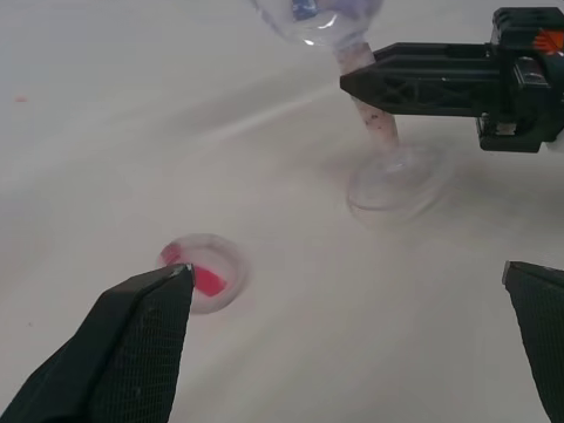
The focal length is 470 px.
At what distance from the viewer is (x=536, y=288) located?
87 mm

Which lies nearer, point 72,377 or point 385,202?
point 72,377

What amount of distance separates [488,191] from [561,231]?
0.047m

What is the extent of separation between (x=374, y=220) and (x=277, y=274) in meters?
0.068

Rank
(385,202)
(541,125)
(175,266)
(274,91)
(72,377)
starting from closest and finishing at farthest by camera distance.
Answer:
(72,377)
(175,266)
(541,125)
(385,202)
(274,91)

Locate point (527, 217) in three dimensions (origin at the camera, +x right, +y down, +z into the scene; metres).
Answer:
(0.144, 0.003, 0.263)

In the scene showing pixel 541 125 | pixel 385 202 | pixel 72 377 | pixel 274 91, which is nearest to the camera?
pixel 72 377

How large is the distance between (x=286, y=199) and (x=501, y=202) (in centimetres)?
13.0

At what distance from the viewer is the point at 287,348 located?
0.196 meters

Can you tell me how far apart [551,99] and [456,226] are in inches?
3.42

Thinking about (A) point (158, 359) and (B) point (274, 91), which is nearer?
(A) point (158, 359)

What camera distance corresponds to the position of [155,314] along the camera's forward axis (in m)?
0.081

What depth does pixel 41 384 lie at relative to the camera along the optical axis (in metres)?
0.063

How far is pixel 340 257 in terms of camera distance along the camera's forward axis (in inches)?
9.30

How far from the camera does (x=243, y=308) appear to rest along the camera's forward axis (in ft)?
0.690

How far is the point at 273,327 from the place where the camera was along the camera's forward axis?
20.4 cm

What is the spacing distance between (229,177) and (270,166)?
27 mm

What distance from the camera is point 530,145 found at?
8.55 inches

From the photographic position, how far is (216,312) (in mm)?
208

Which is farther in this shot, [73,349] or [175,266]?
[175,266]

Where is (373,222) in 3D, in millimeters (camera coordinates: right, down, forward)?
(51, 6, 256)

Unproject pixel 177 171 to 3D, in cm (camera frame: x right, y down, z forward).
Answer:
(-6.2, -2.3, 28.0)
